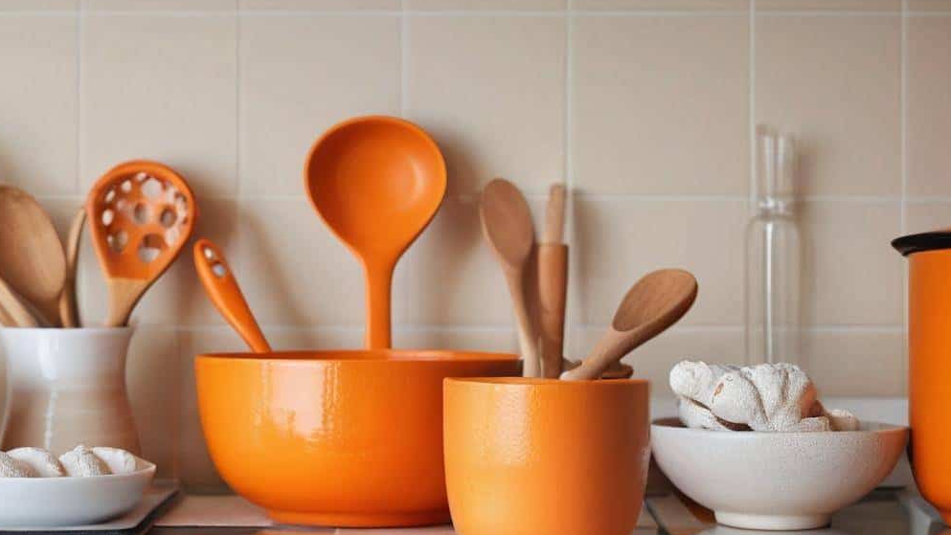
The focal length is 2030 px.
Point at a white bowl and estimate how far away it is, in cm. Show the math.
Pixel: (776, 469)
Opposite edges: (663, 469), (894, 466)
Span in the image = √((894 - 663)² + (469 - 466)²) = 231 px
True span ≈ 14.6 cm
Distance from the camera = focal length × true span / span in the image = 2030 × 14.6 / 231 = 128.3 cm
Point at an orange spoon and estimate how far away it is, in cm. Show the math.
Pixel: (375, 197)
Opposite edges: (373, 115), (380, 346)
Span in the image = √((380 - 373)² + (346 - 115)²) = 231 px
True span ≈ 16.9 cm
Distance from the camera = focal length × true span / span in the image = 2030 × 16.9 / 231 = 148.5 cm
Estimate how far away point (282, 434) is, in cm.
129.5
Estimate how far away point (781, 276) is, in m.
1.480
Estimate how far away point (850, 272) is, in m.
1.490
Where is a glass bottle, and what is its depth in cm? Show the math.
Pixel: (772, 255)
Opposite edges: (772, 360), (775, 133)
Span in the image = √((775 - 772)² + (360 - 133)²) = 227 px
True span ≈ 16.5 cm
Distance from the camera = focal length × true span / span in the image = 2030 × 16.5 / 227 = 147.6 cm
